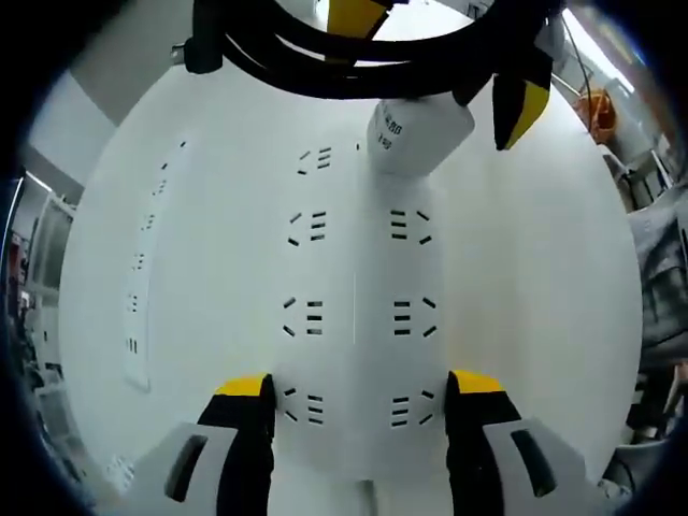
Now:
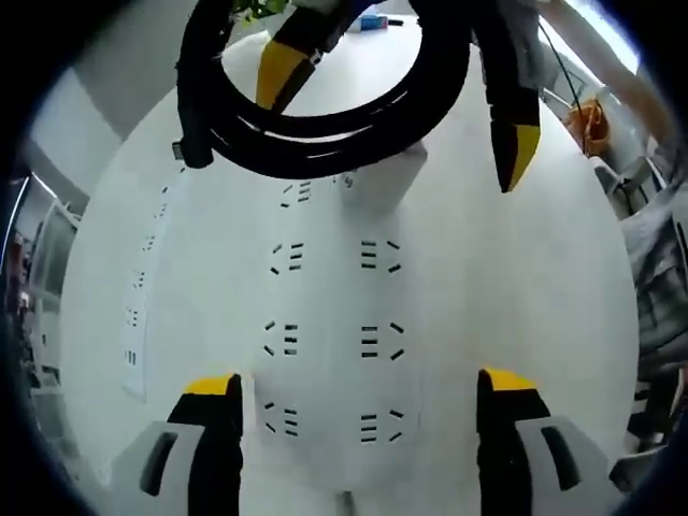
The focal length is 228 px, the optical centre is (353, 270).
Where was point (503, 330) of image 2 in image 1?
[524, 308]
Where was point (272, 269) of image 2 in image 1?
[290, 240]
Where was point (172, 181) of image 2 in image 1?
[171, 156]
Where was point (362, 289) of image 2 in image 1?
[393, 261]
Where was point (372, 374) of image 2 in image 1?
[405, 353]
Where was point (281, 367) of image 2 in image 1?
[303, 348]
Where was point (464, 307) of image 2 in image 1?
[489, 283]
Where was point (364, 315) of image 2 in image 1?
[396, 289]
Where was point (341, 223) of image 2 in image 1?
[367, 190]
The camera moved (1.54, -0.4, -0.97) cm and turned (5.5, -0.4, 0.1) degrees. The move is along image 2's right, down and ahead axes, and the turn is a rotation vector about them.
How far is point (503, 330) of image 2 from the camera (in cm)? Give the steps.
Match in image 1: (524, 308)
Lens distortion: too large to triangulate
Depth: about 13.1 cm
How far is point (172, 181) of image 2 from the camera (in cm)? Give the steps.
Match in image 1: (171, 156)
Lens distortion: too large to triangulate
Depth: about 20.3 cm
